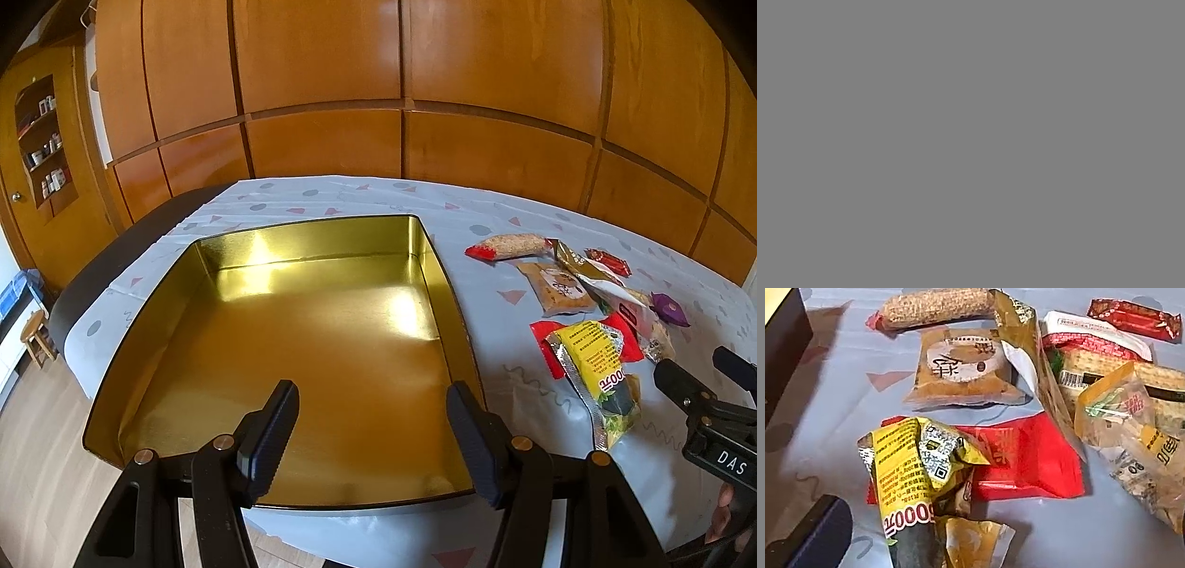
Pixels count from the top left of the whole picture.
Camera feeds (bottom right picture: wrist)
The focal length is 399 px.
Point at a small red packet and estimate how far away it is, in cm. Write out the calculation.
Position in the image: (1137, 318)
Endpoints: (1089, 306), (1183, 331)
Size in pixels = √((1183 - 1089)² + (331 - 306)²) = 97 px
Actual size ≈ 8.3 cm
Depth = focal length × actual size / size in pixels = 399 × 8.3 / 97 = 34.1 cm
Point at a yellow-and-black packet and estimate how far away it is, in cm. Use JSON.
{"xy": [923, 512], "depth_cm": 16.1}
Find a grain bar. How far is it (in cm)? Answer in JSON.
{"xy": [936, 308], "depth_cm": 31.3}
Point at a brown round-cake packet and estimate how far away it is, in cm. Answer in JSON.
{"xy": [962, 373], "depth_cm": 24.9}
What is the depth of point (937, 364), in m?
0.256
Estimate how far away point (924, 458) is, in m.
0.174
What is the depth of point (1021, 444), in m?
0.216
